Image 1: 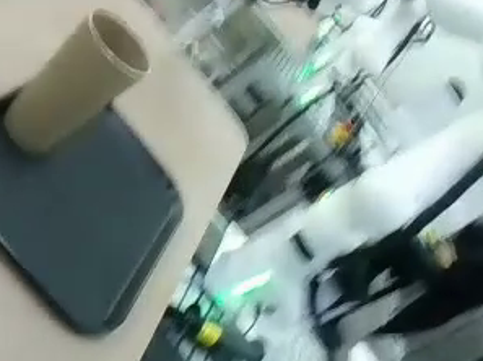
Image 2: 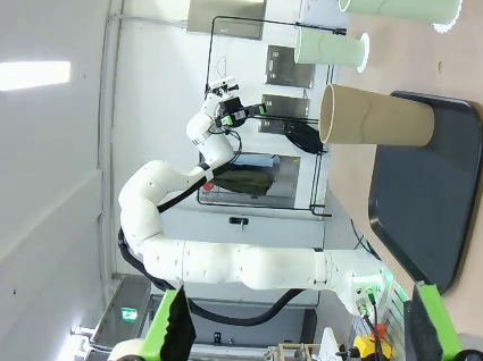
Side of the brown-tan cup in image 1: left.
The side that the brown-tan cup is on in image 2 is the right.
